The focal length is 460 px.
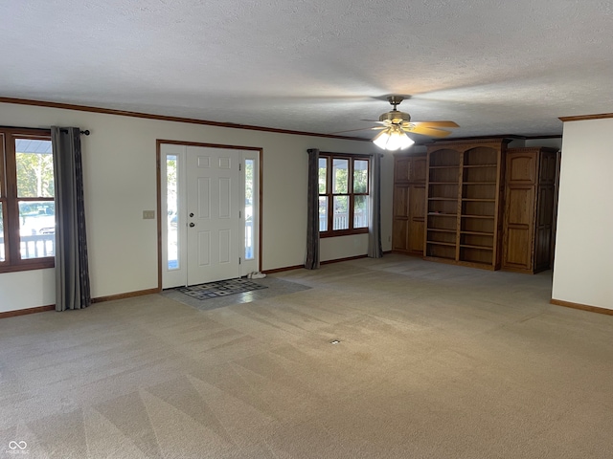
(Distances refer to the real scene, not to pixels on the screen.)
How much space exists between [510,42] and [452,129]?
4501 mm

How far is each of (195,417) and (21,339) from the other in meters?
2.44

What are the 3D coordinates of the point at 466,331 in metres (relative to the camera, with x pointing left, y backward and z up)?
(-1.67, -4.74, -1.06)

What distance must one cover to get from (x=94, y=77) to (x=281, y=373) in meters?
2.93

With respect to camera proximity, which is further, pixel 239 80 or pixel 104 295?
pixel 104 295

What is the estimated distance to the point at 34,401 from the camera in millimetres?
3182

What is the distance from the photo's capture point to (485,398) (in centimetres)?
329

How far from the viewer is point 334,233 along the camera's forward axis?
8.55 meters

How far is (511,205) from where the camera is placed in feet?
26.3

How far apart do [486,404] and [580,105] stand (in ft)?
11.3

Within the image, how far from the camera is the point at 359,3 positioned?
87.8 inches

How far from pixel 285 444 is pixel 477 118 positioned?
476 cm

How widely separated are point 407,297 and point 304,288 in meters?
1.47

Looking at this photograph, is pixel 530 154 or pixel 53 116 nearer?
pixel 53 116

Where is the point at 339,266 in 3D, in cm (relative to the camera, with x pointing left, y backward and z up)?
(-60, -830, -67)

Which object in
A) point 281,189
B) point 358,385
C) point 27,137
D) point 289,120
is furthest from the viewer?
point 281,189

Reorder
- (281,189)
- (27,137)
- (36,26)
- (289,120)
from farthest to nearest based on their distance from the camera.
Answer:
(281,189), (289,120), (27,137), (36,26)

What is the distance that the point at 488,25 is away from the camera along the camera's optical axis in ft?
8.16

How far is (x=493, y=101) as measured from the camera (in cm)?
470

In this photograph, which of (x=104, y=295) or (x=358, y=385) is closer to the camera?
(x=358, y=385)

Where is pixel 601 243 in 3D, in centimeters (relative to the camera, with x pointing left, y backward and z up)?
(-357, -552, -17)

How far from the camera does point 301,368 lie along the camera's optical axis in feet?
12.4

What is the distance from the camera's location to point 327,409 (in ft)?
10.2
